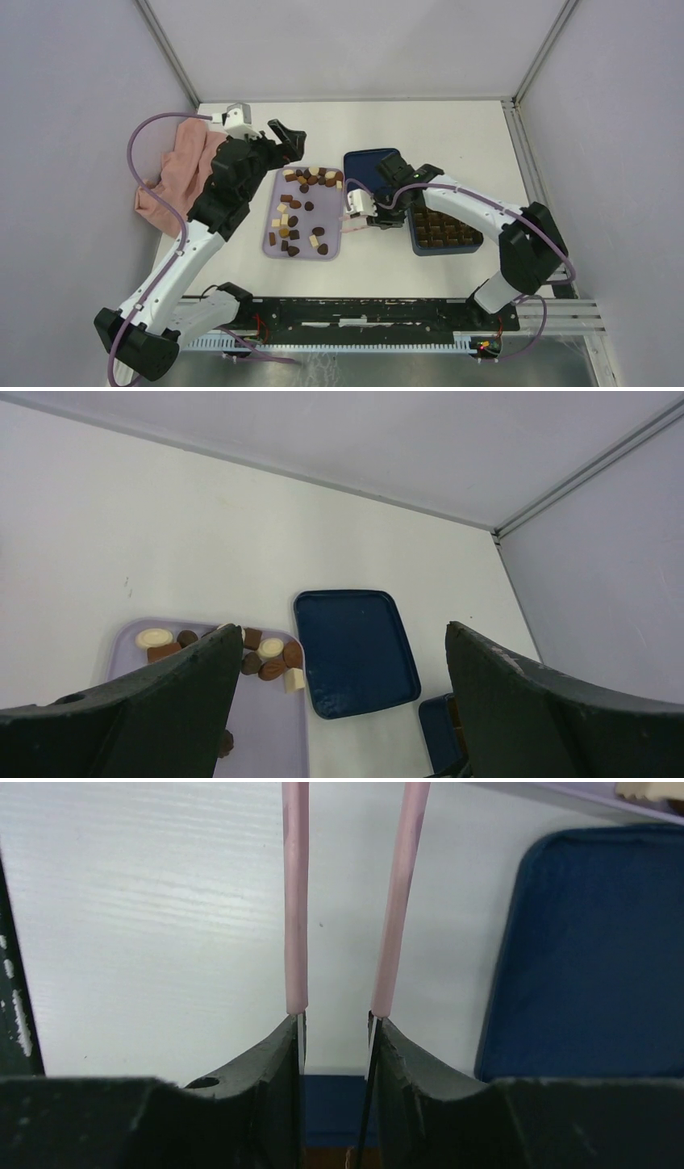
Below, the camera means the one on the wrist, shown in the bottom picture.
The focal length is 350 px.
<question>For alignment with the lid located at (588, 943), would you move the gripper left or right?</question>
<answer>Right, judging by the image.</answer>
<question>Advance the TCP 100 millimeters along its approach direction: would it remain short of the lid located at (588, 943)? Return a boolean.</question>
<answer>False</answer>
